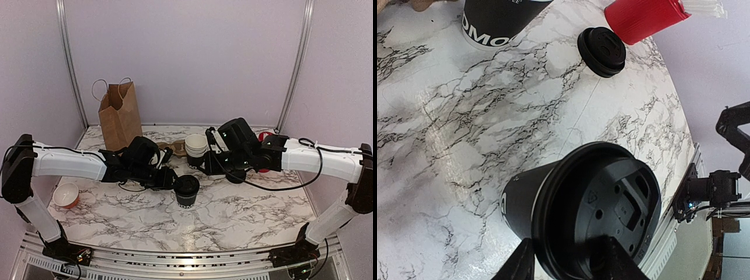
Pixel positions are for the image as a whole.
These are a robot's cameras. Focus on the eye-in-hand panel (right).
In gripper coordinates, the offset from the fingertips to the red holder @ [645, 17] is 14.5 centimetres to the right, 17.8 centimetres up and 30.7 centimetres forward.
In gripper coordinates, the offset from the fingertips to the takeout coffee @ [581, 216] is 0.5 centimetres to the right, 2.6 centimetres up and 0.2 centimetres back.
